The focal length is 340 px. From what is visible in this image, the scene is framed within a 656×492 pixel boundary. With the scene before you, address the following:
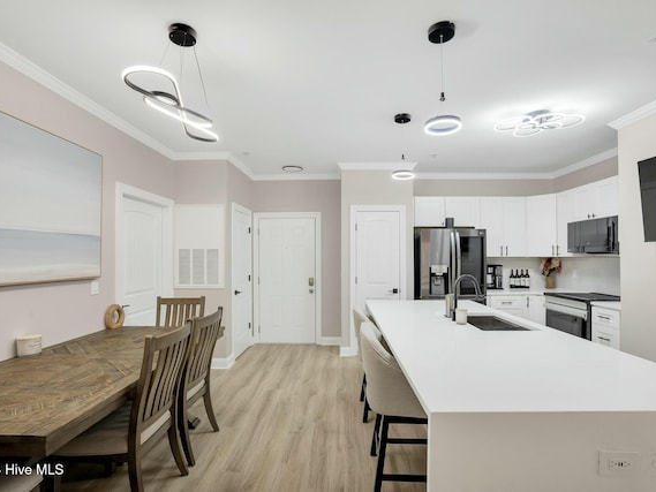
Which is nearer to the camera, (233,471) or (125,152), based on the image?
(233,471)

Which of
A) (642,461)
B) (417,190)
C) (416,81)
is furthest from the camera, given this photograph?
(417,190)

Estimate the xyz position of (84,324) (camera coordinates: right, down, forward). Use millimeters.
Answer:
(-1964, 633, 2757)

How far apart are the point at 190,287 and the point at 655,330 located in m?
4.55

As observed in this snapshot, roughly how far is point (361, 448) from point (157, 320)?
213 centimetres

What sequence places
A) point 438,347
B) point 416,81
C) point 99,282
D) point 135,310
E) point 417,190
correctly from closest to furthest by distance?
point 438,347 → point 416,81 → point 99,282 → point 135,310 → point 417,190

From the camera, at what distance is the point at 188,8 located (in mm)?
1730

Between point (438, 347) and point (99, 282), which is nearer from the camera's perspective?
point (438, 347)

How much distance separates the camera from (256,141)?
12.4 feet

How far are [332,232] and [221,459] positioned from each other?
3549mm

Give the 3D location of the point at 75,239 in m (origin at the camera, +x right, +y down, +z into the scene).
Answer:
(-1.93, -0.05, 2.61)

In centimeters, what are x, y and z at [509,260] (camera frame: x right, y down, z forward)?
(277, 23, 523)

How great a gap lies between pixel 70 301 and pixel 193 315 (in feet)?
3.15

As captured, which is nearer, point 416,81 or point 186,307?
point 416,81

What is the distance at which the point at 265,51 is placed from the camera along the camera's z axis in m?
2.09

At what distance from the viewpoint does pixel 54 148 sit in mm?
2425

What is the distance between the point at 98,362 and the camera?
2.03 meters

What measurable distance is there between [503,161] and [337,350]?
3506mm

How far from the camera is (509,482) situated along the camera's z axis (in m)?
1.14

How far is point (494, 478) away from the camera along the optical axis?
1.14 meters

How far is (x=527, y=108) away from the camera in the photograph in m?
2.95

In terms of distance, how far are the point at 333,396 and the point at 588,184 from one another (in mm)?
3888

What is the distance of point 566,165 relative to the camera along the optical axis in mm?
4793
